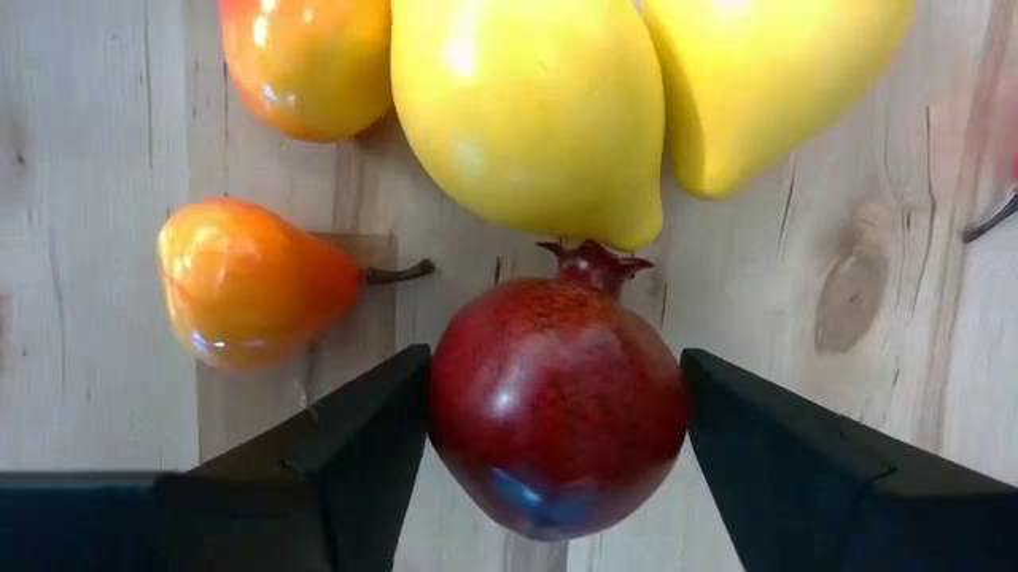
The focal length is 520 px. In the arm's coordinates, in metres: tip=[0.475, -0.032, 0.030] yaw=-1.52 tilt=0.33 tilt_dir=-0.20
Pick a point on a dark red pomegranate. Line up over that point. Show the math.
Dark red pomegranate: pixel (560, 404)
Spot straight below the gripper: (559, 380)
Offset right in the picture ≈ -0.005 m
Offset up in the picture ≈ 0.002 m
Picture right, in the arm's axes = (cos(yaw), sin(yaw)) = (cos(-1.52), sin(-1.52)) = (0.051, -0.999)
Picture up, in the arm's axes = (-sin(yaw), cos(yaw)) = (0.999, 0.051)
Move = offset right · picture right + offset up · picture up = -0.005 · (0.051, -0.999) + 0.002 · (0.999, 0.051) = (0.002, 0.005) m
Goal = tip + move = (0.475, -0.032) + (0.002, 0.005) = (0.477, -0.027) m
Length of the move = √(0.002² + 0.005²) = 0.005 m
Already lined up (within 0.02 m)? 0.005 < 0.02, so yes
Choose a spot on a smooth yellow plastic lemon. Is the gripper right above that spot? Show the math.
Smooth yellow plastic lemon: pixel (528, 89)
Spot straight below the gripper: (559, 380)
Offset right in the picture ≈ -0.010 m
Offset up in the picture ≈ 0.049 m
Picture right, in the arm's axes = (cos(yaw), sin(yaw)) = (cos(-1.52), sin(-1.52)) = (0.051, -0.999)
Picture up, in the arm's axes = (-sin(yaw), cos(yaw)) = (0.999, 0.051)
Move = offset right · picture right + offset up · picture up = -0.010 · (0.051, -0.999) + 0.049 · (0.999, 0.051) = (0.048, 0.012) m
Goal = tip + move = (0.475, -0.032) + (0.048, 0.012) = (0.523, -0.020) m
Length of the move = √(0.048² + 0.012²) = 0.049 m
Lined up (within 0.02 m)? 0.049 ≥ 0.02, so no
